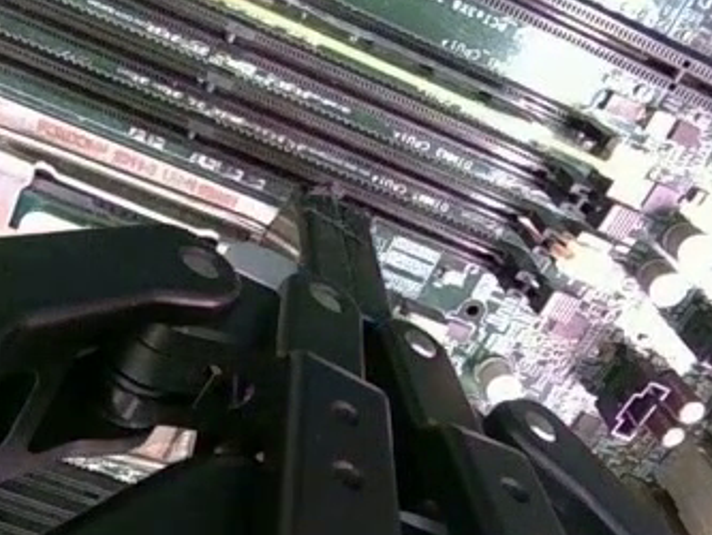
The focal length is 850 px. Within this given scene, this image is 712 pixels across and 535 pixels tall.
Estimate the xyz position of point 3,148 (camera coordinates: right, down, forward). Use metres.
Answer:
(-0.070, -0.024, 0.161)

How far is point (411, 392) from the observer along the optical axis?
115mm

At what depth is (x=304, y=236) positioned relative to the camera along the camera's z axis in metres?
0.146

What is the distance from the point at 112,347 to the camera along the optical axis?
0.344 ft

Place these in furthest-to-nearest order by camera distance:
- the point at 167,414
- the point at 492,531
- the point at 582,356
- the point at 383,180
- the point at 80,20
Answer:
the point at 582,356
the point at 383,180
the point at 80,20
the point at 167,414
the point at 492,531

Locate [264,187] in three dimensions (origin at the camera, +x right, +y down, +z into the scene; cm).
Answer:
(-1.9, -1.6, 17.5)

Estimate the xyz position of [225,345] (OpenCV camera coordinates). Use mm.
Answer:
(-17, 10, 111)

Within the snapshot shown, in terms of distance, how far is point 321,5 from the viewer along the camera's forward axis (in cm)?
15.9

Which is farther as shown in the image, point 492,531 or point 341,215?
point 341,215

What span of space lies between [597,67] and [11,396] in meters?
0.127

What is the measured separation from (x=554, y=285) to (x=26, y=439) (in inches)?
4.37

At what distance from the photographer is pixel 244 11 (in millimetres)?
158

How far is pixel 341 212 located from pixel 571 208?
0.046 metres

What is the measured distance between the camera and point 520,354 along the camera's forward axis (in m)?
0.200

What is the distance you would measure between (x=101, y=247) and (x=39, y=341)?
0.063ft

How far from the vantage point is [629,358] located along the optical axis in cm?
20.0

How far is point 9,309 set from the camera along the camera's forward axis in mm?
86

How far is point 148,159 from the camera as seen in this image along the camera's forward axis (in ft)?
0.554

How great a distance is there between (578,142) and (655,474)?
3.83 inches

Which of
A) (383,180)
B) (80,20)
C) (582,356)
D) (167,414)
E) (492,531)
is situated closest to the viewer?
(492,531)

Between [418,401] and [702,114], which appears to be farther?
[702,114]

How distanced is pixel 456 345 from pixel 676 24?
79 mm
